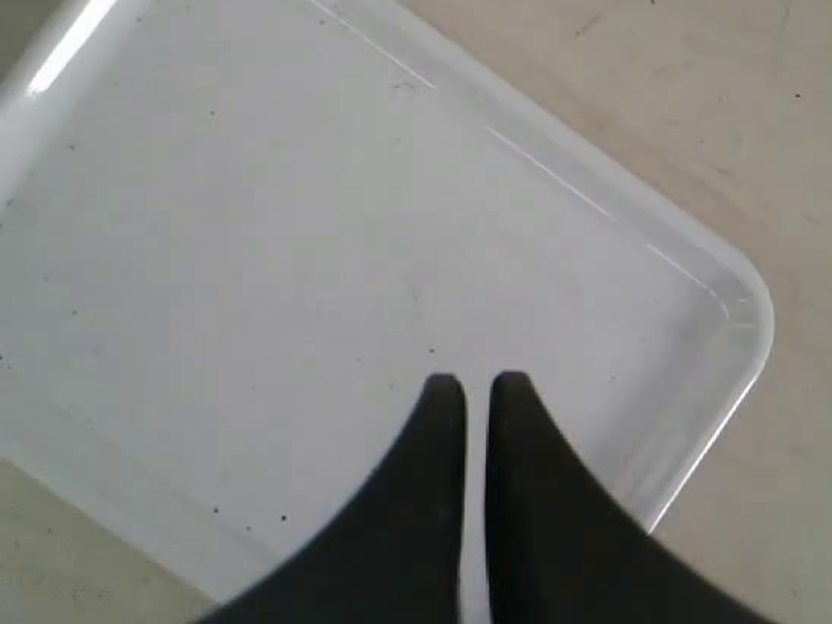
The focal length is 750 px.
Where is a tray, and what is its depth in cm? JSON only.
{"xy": [284, 210], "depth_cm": 25.7}
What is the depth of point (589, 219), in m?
0.262
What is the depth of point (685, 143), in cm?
26.5
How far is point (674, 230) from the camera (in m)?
0.261
